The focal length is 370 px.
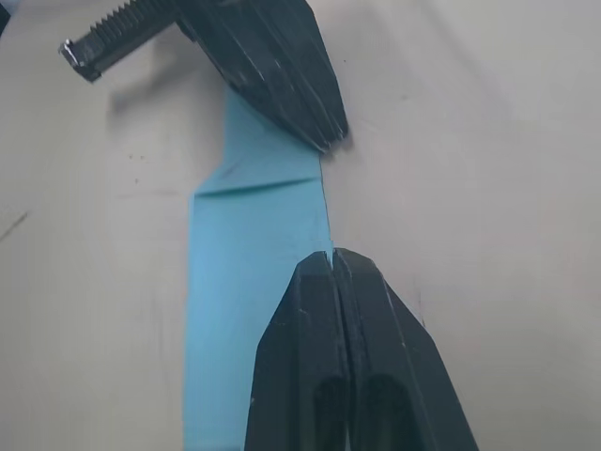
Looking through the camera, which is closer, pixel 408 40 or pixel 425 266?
pixel 425 266

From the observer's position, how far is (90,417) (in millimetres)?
91

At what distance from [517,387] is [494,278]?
2.6 centimetres

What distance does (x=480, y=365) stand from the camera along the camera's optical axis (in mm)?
86

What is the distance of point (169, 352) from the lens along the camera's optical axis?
96mm

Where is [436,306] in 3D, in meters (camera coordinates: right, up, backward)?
(0.034, -0.021, -0.093)

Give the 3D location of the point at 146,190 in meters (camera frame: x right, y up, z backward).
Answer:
(-0.052, 0.012, -0.121)

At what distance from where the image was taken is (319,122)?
0.12 meters

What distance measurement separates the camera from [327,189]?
4.43 inches

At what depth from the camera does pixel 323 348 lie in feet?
0.20

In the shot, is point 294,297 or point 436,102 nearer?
point 294,297

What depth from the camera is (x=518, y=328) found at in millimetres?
89

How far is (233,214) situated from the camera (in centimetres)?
11.3

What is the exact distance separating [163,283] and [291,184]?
0.156 feet

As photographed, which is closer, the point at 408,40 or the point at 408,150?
the point at 408,150

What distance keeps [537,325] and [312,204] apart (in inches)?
2.61

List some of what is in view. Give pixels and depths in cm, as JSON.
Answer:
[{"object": "narrow light-blue strip", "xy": [252, 272], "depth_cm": 10.4}]

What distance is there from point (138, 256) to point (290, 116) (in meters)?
0.06
